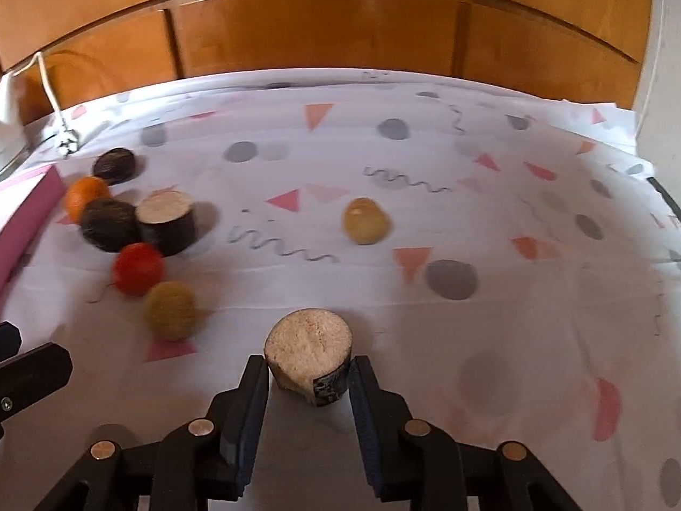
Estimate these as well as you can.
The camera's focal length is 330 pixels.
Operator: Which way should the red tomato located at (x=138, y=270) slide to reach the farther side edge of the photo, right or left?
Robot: right
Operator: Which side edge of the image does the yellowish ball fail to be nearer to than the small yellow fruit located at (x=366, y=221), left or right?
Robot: right
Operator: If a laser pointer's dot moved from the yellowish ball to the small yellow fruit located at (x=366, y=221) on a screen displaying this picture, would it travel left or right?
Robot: right
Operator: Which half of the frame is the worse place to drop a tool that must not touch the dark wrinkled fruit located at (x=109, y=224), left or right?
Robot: left
